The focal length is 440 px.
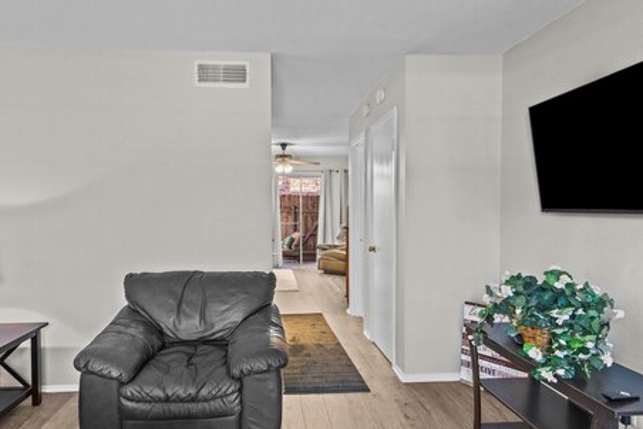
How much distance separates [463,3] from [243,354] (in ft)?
7.52

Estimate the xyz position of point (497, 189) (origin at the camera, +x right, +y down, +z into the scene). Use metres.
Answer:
(1.34, -0.19, 3.47)

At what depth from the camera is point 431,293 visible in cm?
342

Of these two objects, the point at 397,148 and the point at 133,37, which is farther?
the point at 397,148

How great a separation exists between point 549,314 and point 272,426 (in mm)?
1471

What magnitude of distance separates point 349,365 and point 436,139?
6.47ft

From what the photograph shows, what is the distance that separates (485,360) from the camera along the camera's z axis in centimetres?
318

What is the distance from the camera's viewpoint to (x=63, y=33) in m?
2.71

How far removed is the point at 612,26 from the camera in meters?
2.36

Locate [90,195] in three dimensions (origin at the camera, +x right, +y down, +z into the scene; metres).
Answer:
(-1.70, -0.14, 3.08)

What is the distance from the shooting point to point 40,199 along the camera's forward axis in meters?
3.02

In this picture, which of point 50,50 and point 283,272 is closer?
point 50,50

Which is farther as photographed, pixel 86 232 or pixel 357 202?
pixel 357 202

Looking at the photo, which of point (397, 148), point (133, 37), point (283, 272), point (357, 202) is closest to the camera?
point (133, 37)

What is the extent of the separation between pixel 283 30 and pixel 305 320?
3328 mm

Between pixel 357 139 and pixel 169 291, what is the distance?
2.89 metres

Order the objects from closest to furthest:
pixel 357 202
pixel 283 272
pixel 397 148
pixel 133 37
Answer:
pixel 133 37
pixel 397 148
pixel 357 202
pixel 283 272

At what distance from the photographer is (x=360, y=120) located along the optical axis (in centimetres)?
488

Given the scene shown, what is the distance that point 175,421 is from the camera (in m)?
2.21

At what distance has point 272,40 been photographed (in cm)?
298

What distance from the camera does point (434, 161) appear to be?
3389 millimetres

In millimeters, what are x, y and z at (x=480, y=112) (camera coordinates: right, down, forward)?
(1199, -777, 3424)

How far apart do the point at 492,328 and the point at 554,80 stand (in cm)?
158
